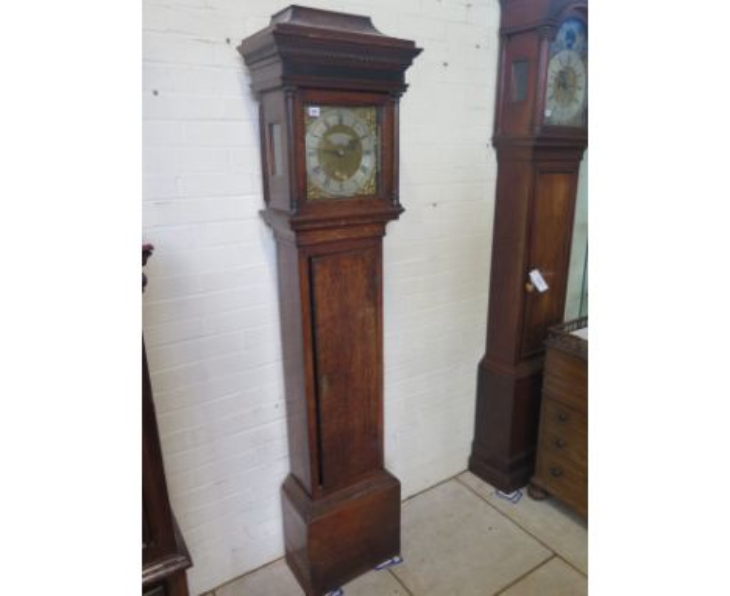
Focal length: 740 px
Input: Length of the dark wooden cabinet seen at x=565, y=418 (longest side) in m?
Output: 0.73
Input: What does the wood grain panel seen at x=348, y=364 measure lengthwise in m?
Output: 0.81
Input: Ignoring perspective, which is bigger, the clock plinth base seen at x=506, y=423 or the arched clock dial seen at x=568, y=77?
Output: clock plinth base
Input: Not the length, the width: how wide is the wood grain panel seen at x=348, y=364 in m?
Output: 0.22
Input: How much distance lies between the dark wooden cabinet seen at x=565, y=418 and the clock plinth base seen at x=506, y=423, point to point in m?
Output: 0.29
